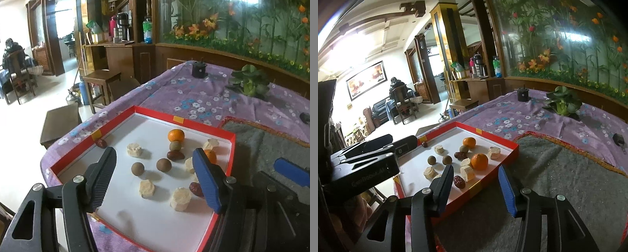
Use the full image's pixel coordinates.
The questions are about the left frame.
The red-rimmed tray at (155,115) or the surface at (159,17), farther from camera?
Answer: The surface at (159,17), by depth.
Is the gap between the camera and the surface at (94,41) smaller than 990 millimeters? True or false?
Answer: false
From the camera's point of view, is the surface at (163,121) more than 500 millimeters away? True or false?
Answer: false
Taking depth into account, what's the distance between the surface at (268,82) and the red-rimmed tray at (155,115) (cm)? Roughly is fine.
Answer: About 44 centimeters, straight-line.
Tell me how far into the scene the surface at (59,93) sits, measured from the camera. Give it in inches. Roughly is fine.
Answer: Somewhere near 84 inches.
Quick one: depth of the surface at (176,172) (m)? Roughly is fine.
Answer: About 0.24 meters.
